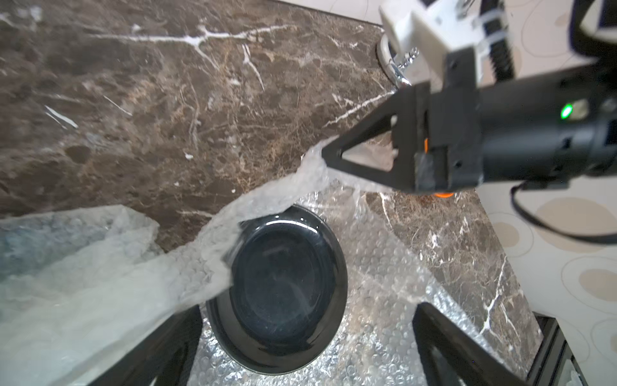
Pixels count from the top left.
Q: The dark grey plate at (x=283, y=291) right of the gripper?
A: no
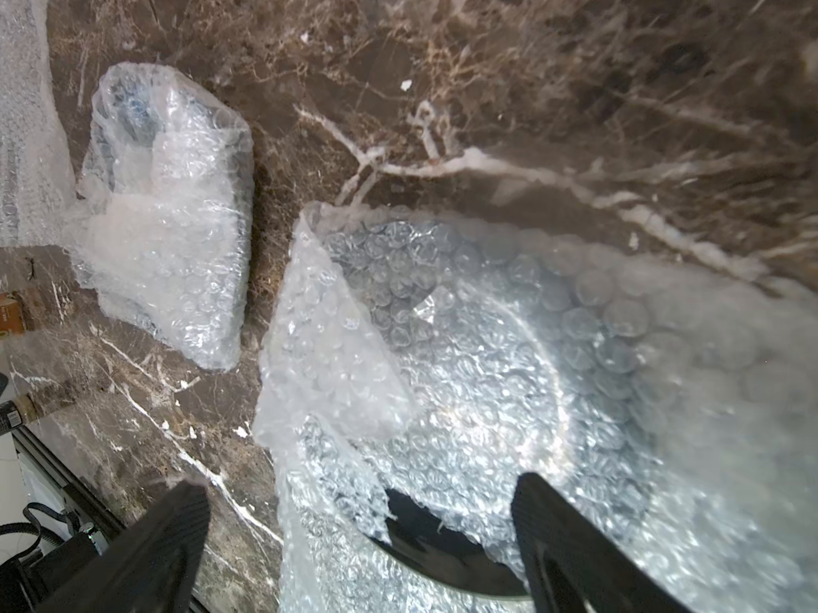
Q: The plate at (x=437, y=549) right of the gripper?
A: yes
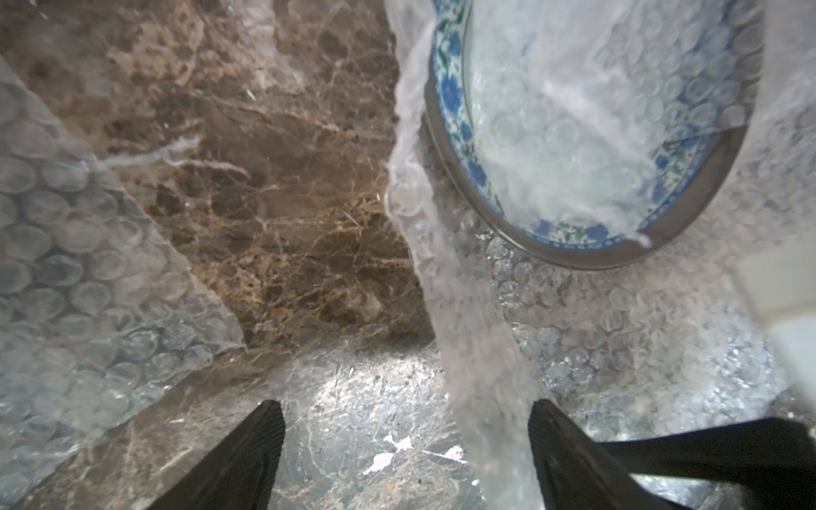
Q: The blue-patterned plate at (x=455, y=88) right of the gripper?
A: yes
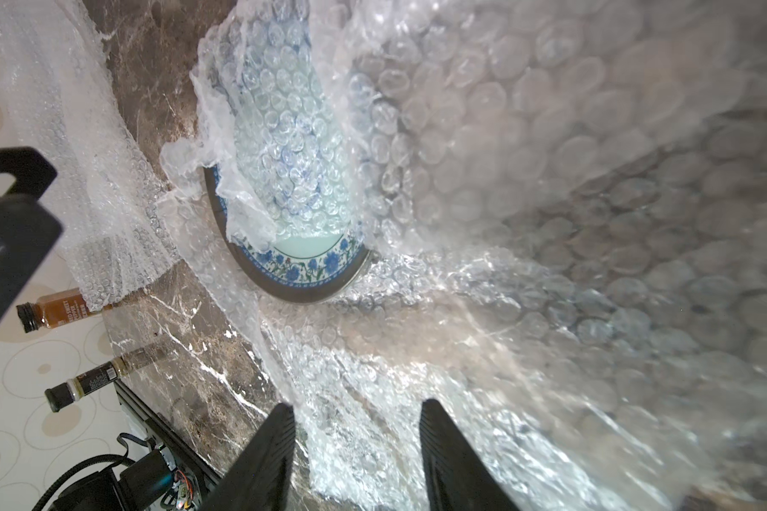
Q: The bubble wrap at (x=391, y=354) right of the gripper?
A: yes
